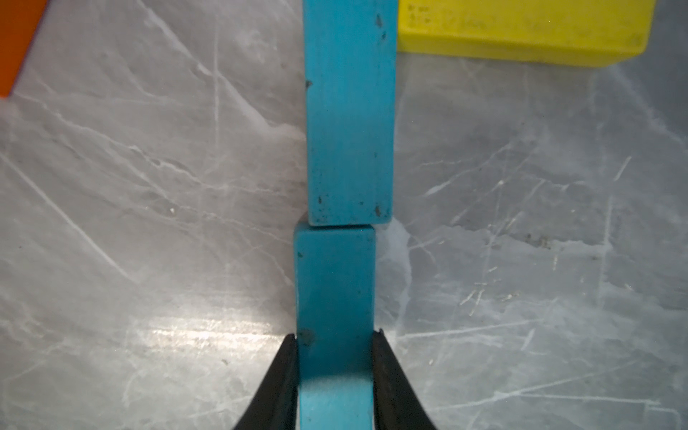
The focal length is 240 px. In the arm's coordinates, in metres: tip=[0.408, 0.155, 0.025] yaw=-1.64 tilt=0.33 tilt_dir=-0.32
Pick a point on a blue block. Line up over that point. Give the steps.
Blue block: at (335, 291)
Going straight down, the gripper lands at: (338, 348)
Gap right in the image ≈ -0.002 m
Gap up in the image ≈ 0.025 m
Image right, in the arm's axes = (cos(yaw), sin(yaw)) = (cos(-1.64), sin(-1.64)) = (-0.069, -0.998)
Image up, in the arm's axes = (-sin(yaw), cos(yaw)) = (0.998, -0.069)
Move = gap right × image right + gap up × image up = -0.002 × (-0.069, -0.998) + 0.025 × (0.998, -0.069) = (0.025, 0.000) m
Goal = tip + move = (0.408, 0.155) + (0.025, 0.000) = (0.433, 0.155) m
Length of the move = √(0.025² + 0.000²) = 0.025 m
Lined up before the move (within 0.02 m)? 0.025 ≥ 0.02, so no
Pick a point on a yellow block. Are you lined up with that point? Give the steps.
Yellow block: at (521, 29)
Going straight down, the gripper lands at: (338, 348)
Gap right in the image ≈ 0.060 m
Gap up in the image ≈ 0.108 m
Image right, in the arm's axes = (cos(yaw), sin(yaw)) = (cos(-1.64), sin(-1.64)) = (-0.069, -0.998)
Image up, in the arm's axes = (-sin(yaw), cos(yaw)) = (0.998, -0.069)
Move = gap right × image right + gap up × image up = 0.060 × (-0.069, -0.998) + 0.108 × (0.998, -0.069) = (0.104, -0.067) m
Goal = tip + move = (0.408, 0.155) + (0.104, -0.067) = (0.512, 0.088) m
Length of the move = √(0.104² + (-0.067)²) = 0.124 m
Lined up (within 0.02 m)? 0.124 ≥ 0.02, so no
